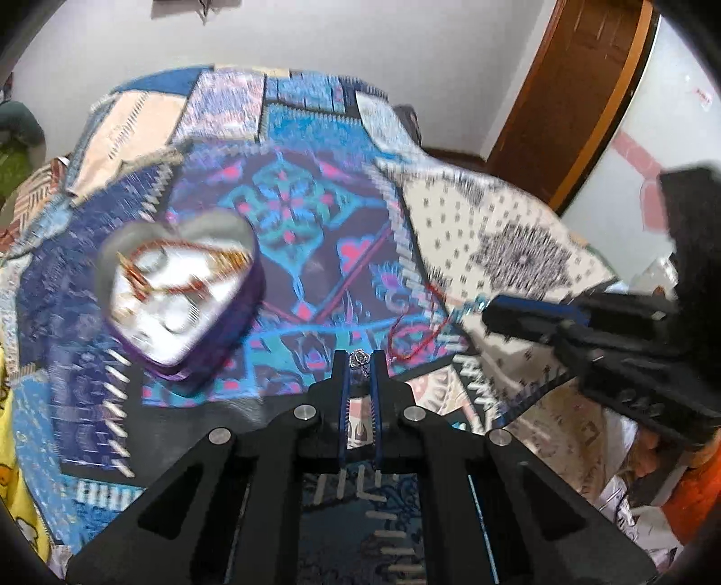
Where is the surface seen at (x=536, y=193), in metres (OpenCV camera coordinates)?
(1.193, -0.661, 1.545)

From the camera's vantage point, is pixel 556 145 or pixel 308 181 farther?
pixel 556 145

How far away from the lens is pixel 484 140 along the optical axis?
1840 millimetres

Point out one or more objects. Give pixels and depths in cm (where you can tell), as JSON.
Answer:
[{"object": "red cord necklace", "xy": [412, 335]}, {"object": "brown wooden door", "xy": [581, 90]}, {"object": "patchwork bedspread", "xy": [316, 234], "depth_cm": 19.1}, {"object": "purple heart-shaped tin", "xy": [180, 288], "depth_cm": 11.2}, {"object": "small silver pendant", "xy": [359, 359]}, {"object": "red-and-gold beaded bracelet", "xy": [180, 266]}]

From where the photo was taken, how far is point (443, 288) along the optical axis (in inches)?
8.41

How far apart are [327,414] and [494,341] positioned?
15.6 cm

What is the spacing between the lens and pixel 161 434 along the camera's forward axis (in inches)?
3.52

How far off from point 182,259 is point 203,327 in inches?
2.14

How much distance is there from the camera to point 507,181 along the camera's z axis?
5.765 feet

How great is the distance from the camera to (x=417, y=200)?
24.8 cm

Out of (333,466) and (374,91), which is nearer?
(333,466)

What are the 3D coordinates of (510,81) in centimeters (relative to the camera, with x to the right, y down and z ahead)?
(109.8, -154.0, 138.2)

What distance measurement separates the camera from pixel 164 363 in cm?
8.5

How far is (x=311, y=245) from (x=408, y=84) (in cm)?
163.4

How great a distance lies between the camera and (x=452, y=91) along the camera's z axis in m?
1.382

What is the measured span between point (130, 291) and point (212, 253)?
0.052 m

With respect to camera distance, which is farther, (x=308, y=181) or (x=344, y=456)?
(x=308, y=181)

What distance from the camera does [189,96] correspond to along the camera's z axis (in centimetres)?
39.5
